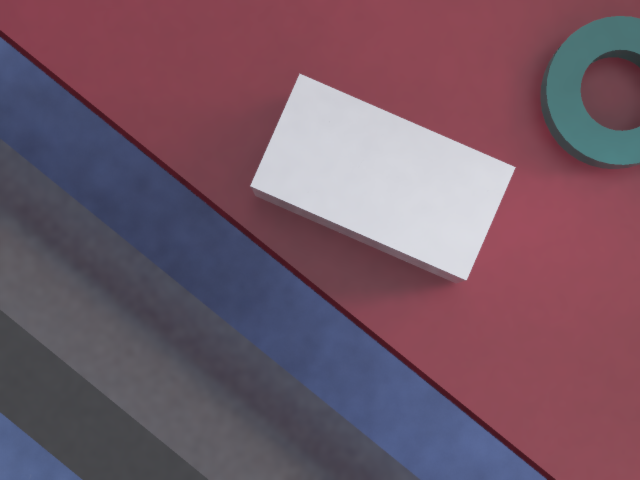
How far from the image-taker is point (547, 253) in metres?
0.686

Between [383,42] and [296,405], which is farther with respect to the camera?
[296,405]

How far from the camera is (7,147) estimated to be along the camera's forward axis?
1341mm

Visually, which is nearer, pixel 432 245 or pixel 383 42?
pixel 432 245

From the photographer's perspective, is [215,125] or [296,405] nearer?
[215,125]

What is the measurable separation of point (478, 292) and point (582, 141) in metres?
0.073

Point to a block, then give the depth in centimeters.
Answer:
[381,180], 63.8 centimeters

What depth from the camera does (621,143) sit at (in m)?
0.669

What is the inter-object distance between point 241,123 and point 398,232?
92 mm

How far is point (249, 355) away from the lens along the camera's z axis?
1.166 metres

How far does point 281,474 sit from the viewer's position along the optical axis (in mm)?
579

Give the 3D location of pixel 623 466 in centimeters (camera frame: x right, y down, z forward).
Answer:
(12.1, 9.0, 68.2)

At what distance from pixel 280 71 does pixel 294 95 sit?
53 millimetres

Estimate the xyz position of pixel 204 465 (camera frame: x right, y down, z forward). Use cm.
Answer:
(-3.0, 5.9, 45.0)

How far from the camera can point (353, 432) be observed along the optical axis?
49.85 inches

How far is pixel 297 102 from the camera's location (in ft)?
2.098

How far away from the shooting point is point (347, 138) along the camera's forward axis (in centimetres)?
63.9

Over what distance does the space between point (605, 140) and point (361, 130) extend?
0.101 m
